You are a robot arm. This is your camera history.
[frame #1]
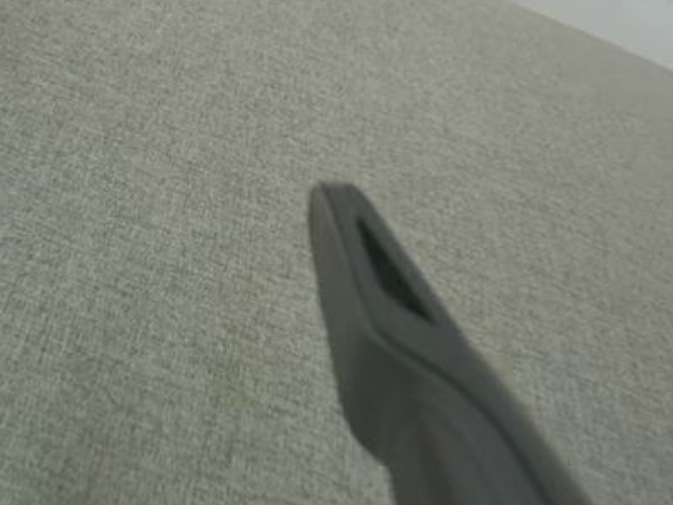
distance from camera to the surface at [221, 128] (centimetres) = 23.5
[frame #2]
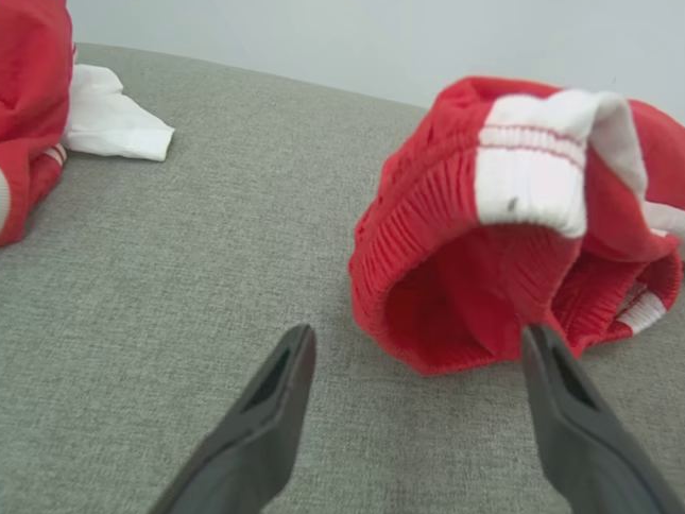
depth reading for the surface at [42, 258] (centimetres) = 20.7
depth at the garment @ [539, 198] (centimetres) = 9.1
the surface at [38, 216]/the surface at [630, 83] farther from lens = surface at [630, 83]
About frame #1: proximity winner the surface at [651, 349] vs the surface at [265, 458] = surface at [265, 458]
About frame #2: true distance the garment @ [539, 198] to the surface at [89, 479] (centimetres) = 14.1
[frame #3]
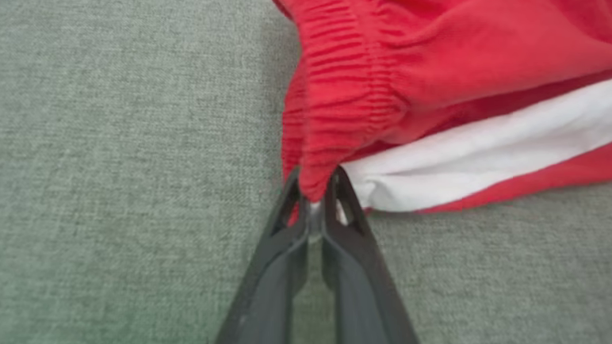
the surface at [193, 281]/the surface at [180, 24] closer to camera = surface at [193, 281]
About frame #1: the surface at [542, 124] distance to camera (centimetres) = 32.2
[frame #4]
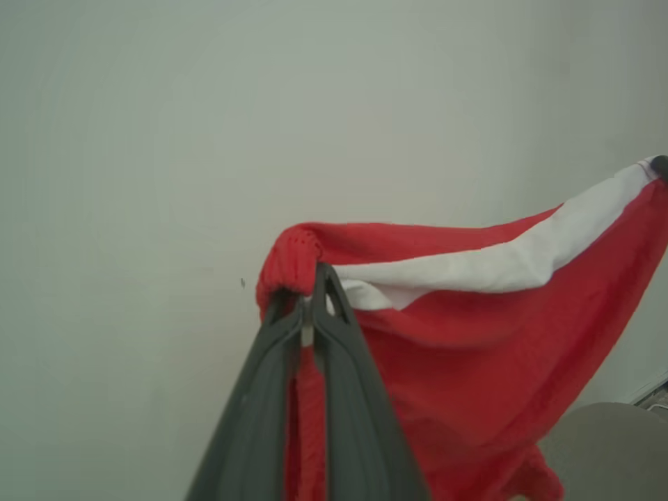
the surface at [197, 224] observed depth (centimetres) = 26.4
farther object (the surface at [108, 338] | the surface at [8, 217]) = surface at [108, 338]
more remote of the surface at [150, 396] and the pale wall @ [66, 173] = surface at [150, 396]
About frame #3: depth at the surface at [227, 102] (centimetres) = 12.8
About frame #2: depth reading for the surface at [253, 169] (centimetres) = 27.6
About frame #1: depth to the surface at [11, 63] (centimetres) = 21.2
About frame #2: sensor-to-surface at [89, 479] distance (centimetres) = 14.9
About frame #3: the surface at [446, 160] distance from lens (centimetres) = 11.0
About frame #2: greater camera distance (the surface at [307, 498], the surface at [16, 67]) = surface at [16, 67]
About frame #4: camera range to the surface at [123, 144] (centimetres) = 21.9
